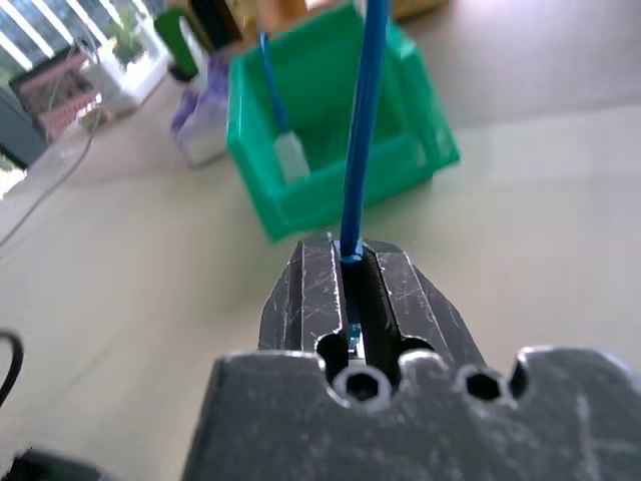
Prompt: Let me check the distance from point (357, 154) to point (379, 271). [centimeters] Number only.
Response: 2

Prompt: Let me check the distance from point (434, 147) to point (267, 334). [centimeters] Number only.
Response: 18

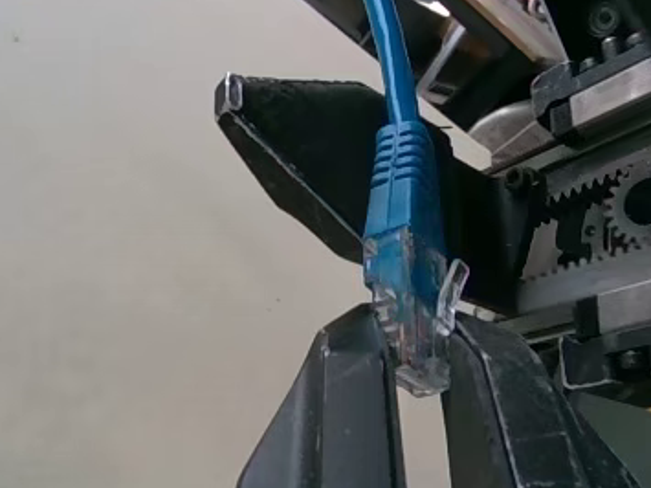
Prompt: Let me check the distance from point (384, 208) to point (562, 232). [centimeters] Number only.
Response: 6

Prompt: Let me check the distance from point (474, 367) to point (274, 180). [centimeters] Number only.
Response: 6

